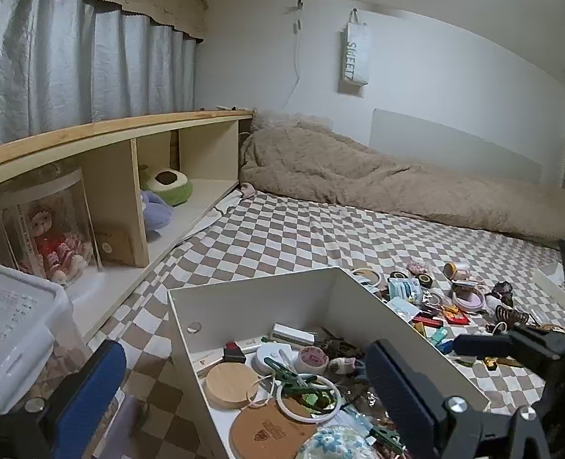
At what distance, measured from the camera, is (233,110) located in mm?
987

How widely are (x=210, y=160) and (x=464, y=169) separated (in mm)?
1279

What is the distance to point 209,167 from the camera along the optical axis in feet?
3.722

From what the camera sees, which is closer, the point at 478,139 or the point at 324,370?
the point at 324,370

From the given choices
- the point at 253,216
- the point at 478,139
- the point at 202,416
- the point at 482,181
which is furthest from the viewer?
the point at 478,139

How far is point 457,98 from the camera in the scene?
3.940 ft

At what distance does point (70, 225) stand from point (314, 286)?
0.429 metres

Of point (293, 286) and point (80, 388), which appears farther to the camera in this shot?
point (293, 286)

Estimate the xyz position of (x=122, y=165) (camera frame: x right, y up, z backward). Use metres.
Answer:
(-0.264, 0.114, -0.432)

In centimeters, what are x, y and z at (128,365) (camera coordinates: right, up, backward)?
(-20.6, -18.3, -32.6)

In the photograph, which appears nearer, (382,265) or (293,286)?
(293,286)

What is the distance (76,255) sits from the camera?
0.413 metres

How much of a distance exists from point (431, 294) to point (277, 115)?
1003 millimetres

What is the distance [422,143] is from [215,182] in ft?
3.373

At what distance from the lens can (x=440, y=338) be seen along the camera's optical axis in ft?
1.585

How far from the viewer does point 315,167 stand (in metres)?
1.114

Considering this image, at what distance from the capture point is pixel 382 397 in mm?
90

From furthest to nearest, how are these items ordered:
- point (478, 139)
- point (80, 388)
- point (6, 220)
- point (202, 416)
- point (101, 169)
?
point (478, 139)
point (101, 169)
point (6, 220)
point (202, 416)
point (80, 388)

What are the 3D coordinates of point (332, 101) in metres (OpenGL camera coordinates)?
(0.252, 0.617, -1.306)

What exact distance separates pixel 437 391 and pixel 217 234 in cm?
69.9

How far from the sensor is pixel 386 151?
53.36 inches

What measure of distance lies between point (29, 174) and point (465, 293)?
0.923 meters

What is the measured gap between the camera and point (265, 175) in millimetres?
1109
